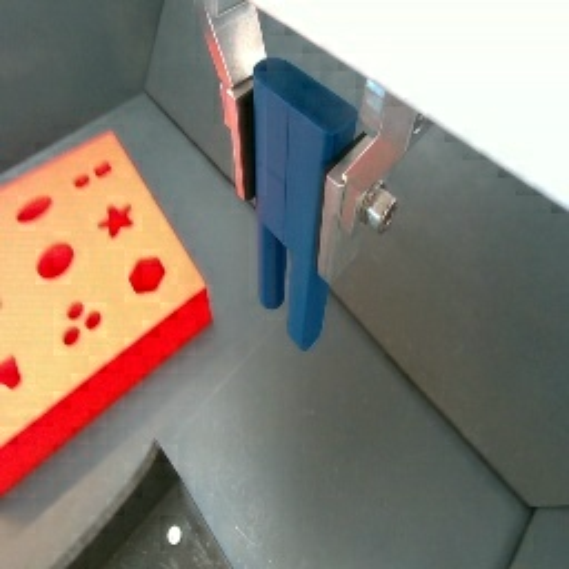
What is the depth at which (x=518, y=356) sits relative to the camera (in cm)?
29.1

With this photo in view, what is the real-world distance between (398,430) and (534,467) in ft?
0.35

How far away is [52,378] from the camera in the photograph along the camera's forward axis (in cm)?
28.9

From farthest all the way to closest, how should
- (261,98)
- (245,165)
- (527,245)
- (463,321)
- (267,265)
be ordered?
1. (463,321)
2. (527,245)
3. (267,265)
4. (245,165)
5. (261,98)

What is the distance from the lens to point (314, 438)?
0.32 m

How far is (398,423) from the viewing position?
12.94 inches

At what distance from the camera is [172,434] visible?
0.32m

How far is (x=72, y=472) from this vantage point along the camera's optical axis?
11.98 inches

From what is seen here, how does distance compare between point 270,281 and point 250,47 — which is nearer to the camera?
point 250,47

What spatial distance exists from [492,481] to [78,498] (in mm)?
363

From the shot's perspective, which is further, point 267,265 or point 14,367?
point 14,367

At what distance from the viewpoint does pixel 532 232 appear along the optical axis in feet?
0.93

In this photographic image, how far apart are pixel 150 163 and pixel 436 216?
0.38 m

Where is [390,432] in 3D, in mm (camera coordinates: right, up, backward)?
(106, -104, -325)

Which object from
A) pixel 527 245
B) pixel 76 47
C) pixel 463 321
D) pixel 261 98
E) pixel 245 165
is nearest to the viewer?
pixel 261 98

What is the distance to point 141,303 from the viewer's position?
1.062 ft

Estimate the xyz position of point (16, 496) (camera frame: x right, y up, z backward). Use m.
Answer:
(-0.224, -0.137, -0.295)

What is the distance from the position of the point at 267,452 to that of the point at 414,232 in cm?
20.9

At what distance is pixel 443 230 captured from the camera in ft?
1.05

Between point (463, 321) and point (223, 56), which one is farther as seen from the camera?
point (463, 321)

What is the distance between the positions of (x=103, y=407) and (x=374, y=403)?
26.0 centimetres

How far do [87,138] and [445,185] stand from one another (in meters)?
0.48

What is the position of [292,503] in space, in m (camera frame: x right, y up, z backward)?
(0.012, -0.141, -0.296)
